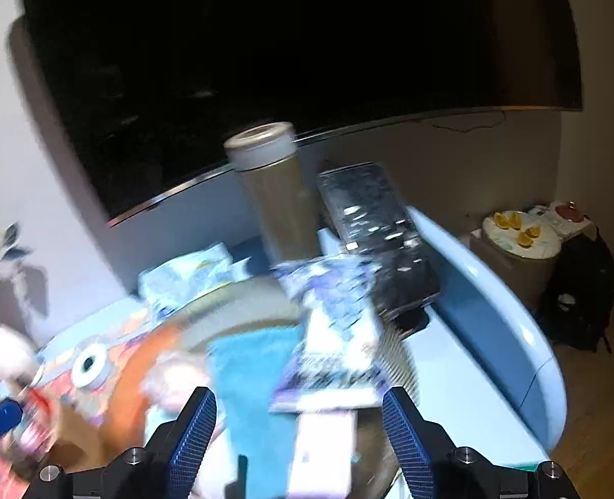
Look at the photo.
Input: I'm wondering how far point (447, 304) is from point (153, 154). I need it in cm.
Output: 36.5 centimeters
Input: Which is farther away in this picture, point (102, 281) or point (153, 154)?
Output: point (102, 281)
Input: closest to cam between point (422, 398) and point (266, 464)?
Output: point (266, 464)
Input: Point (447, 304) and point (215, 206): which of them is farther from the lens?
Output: point (215, 206)
